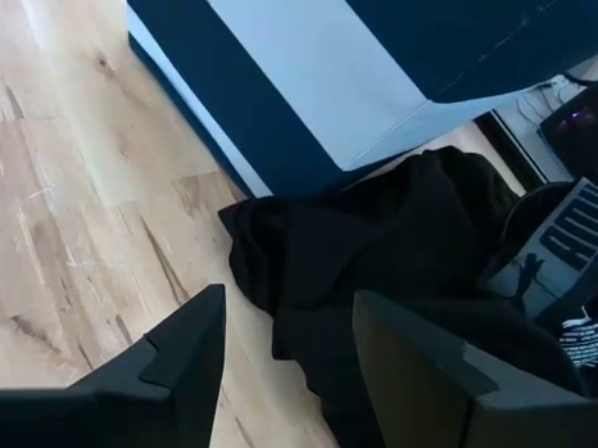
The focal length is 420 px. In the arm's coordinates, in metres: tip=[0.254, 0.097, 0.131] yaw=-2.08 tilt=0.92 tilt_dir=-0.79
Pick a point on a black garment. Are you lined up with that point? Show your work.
Black garment: at (393, 244)
Going straight down, the gripper lands at: (183, 386)
Gap right in the image ≈ 0.102 m
Gap up in the image ≈ 0.074 m
Image right, in the arm's axes = (cos(yaw), sin(yaw)) = (cos(-2.08), sin(-2.08)) = (-0.487, -0.873)
Image up, in the arm's axes = (-sin(yaw), cos(yaw)) = (0.873, -0.487)
Move = gap right × image right + gap up × image up = 0.102 × (-0.487, -0.873) + 0.074 × (0.873, -0.487) = (0.015, -0.125) m
New position = tip + move = (0.254, 0.097) + (0.015, -0.125) = (0.269, -0.028) m
Distance to move = √(0.015² + (-0.125)²) = 0.126 m
Lined up (within 0.02 m)? 0.126 ≥ 0.02, so no
